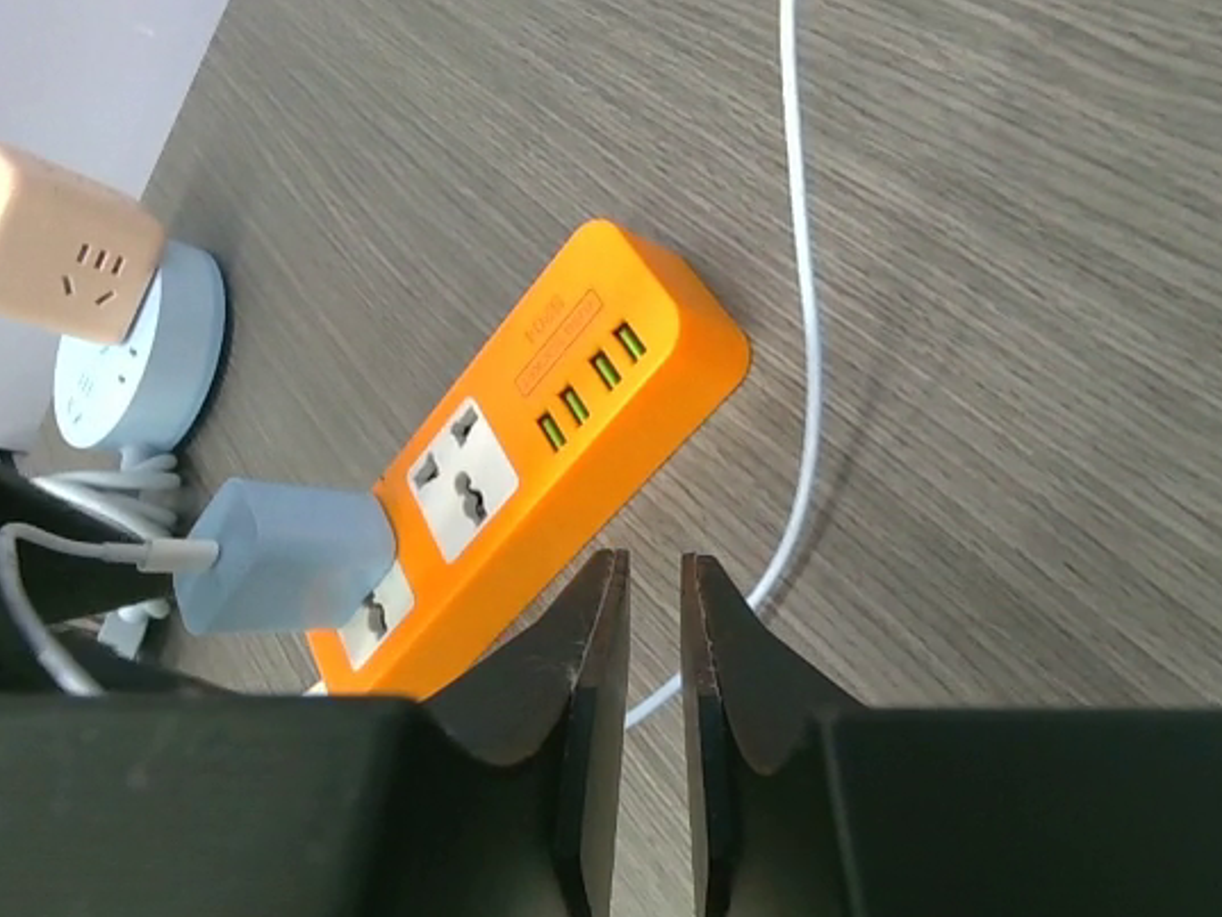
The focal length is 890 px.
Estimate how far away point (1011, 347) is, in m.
0.190
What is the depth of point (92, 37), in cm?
44.4
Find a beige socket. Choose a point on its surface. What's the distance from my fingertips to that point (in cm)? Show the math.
Where the fingertips would meet: pixel (651, 575), depth ≈ 14.9 cm
Beige socket: pixel (55, 251), depth ≈ 33.5 cm
Forward = object depth - fingertip depth = 33.5 - 14.9 = 18.6 cm
Right of the fingertips ≈ -23.0 cm
Down from the fingertips ≈ -10.0 cm
Straight-line distance = sqrt(forward^2 + right^2 + down^2) = sqrt(18.6^2 + (-23.0)^2 + (-10.0)^2) = 31.2 cm
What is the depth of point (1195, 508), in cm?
16.7
